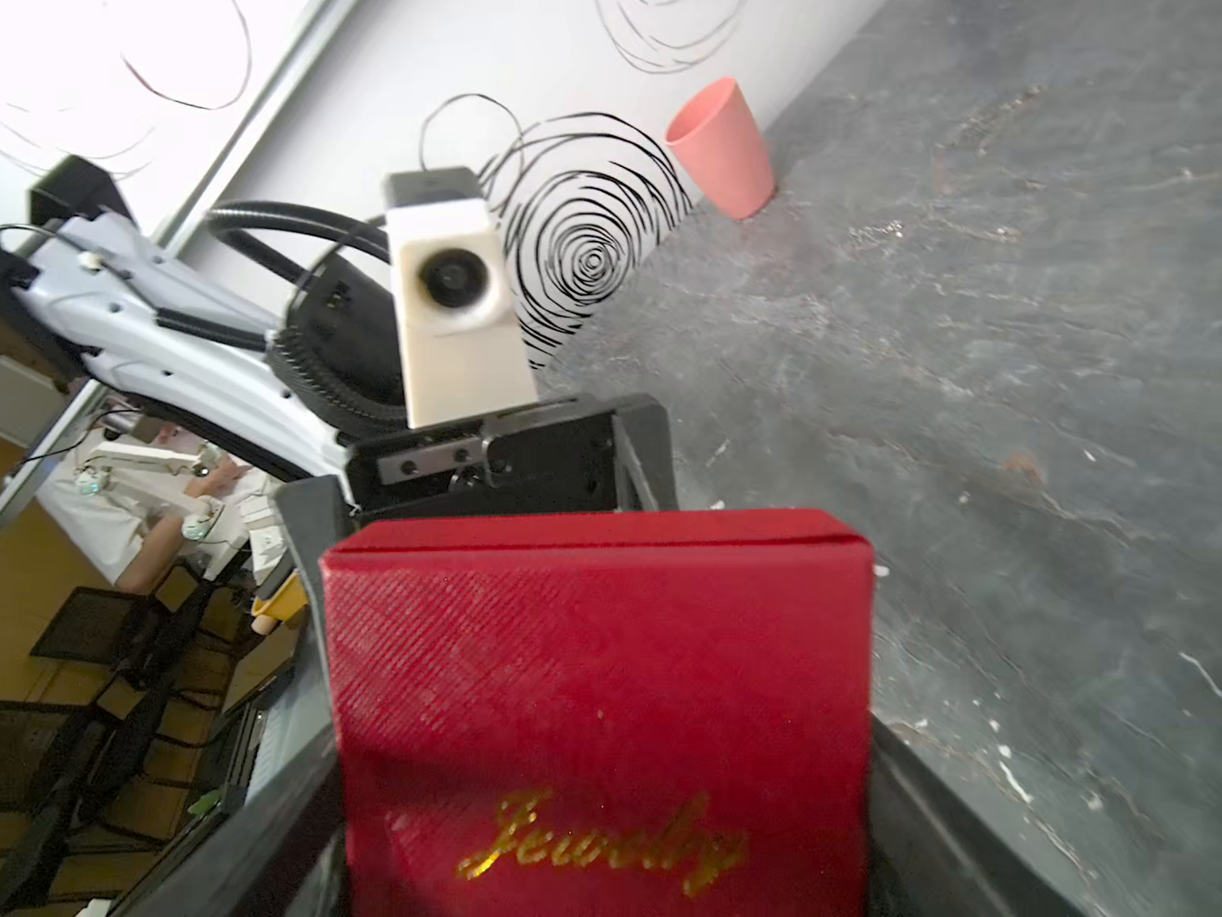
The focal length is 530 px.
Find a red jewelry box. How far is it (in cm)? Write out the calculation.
Location: (603, 683)
Opposite edges: (335, 715), (869, 712)
Apparent size = √((869 − 335)² + (715 − 712)²) = 534 px
True size ≈ 7.9 cm
Distance from the camera = focal length × true size ÷ apparent size = 530 × 7.9 ÷ 534 = 7.8 cm
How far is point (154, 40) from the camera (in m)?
0.505
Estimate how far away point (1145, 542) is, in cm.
22.0
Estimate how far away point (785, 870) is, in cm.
7.9
